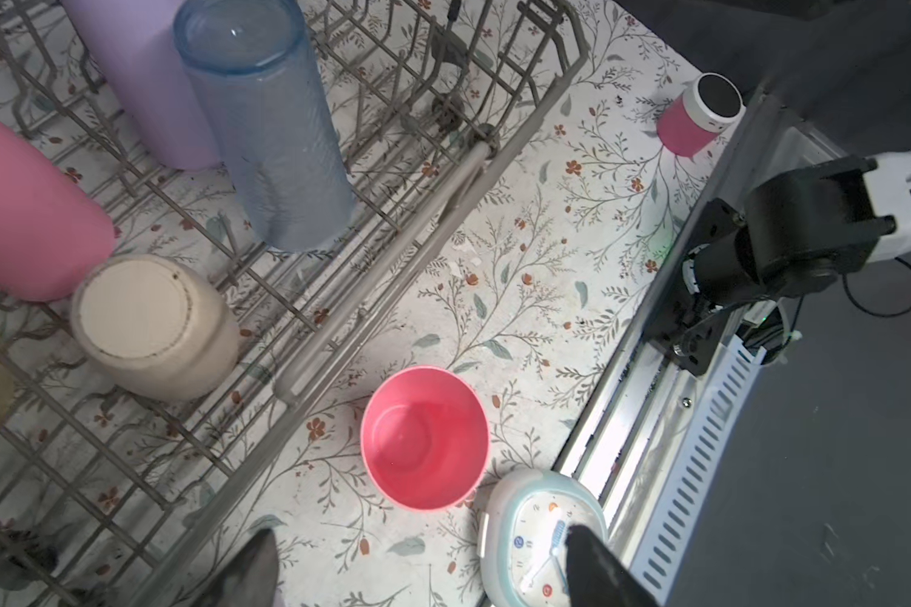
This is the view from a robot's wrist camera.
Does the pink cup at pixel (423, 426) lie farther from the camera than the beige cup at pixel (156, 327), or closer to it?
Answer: Farther.
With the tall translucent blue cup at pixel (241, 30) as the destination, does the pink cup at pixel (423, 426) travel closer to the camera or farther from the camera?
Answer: Closer.
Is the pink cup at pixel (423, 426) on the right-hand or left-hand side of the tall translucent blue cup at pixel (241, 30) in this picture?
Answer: Right.
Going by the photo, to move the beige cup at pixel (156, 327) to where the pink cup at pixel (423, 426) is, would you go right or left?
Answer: Right.
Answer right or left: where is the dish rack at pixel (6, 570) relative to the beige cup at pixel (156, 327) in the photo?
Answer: Left.
